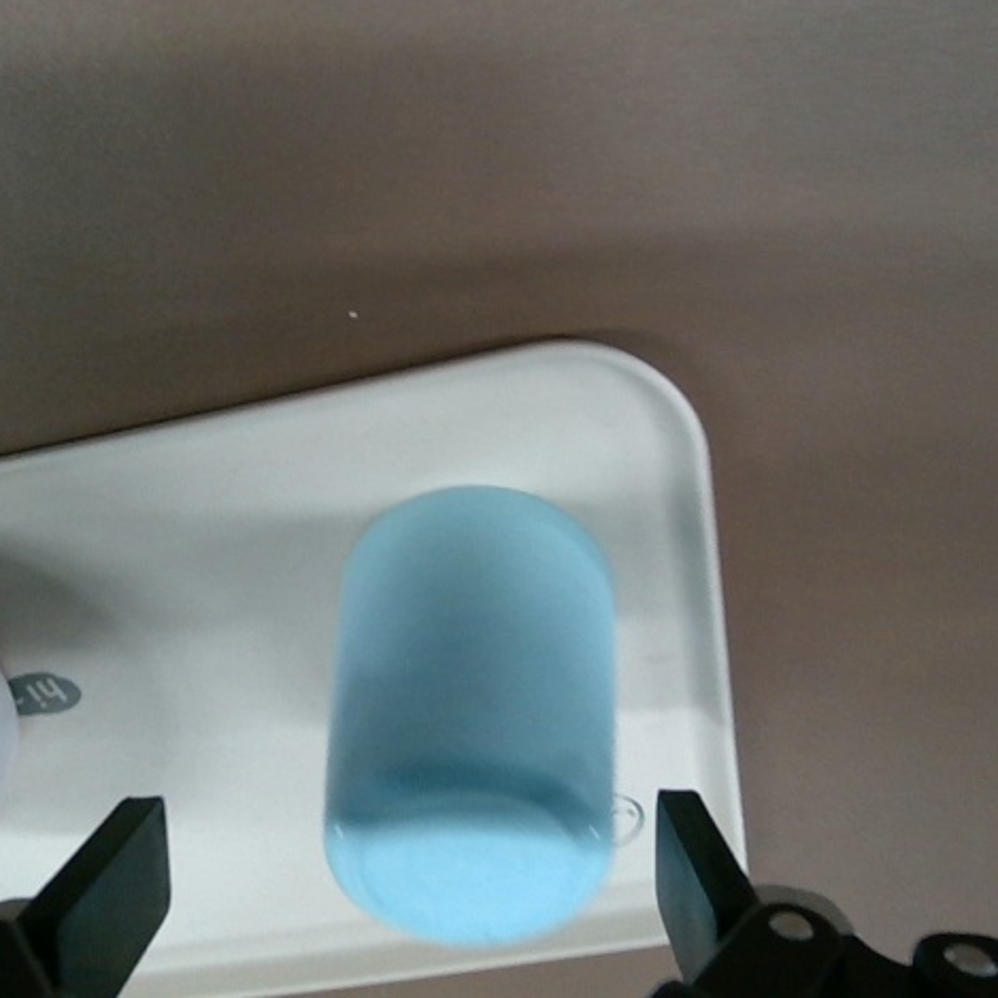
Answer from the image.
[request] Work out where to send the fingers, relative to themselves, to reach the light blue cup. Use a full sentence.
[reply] For the jaws to reach the light blue cup, they need to travel 0.011 metres to the right, 0.024 metres up and 0.010 metres back.
